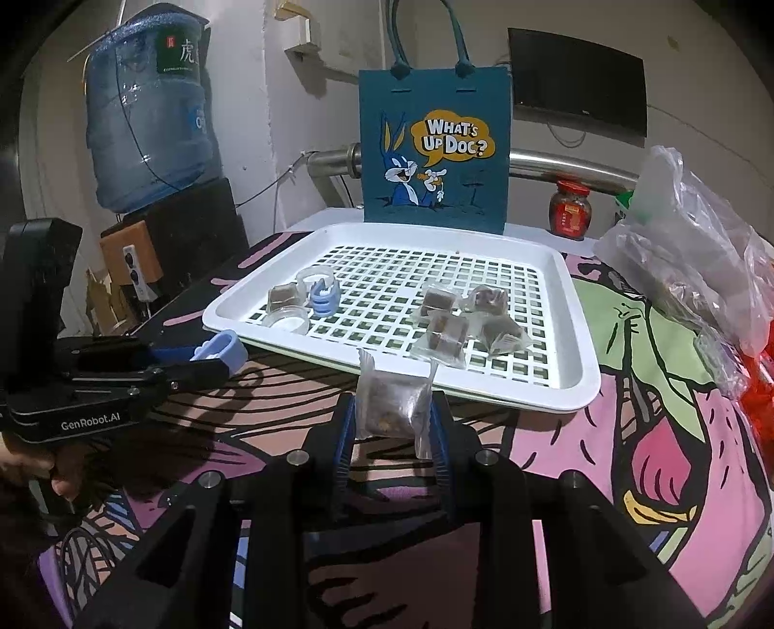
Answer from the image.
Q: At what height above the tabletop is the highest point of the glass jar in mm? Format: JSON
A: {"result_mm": 90}
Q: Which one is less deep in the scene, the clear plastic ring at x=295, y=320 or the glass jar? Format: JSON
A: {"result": "clear plastic ring"}
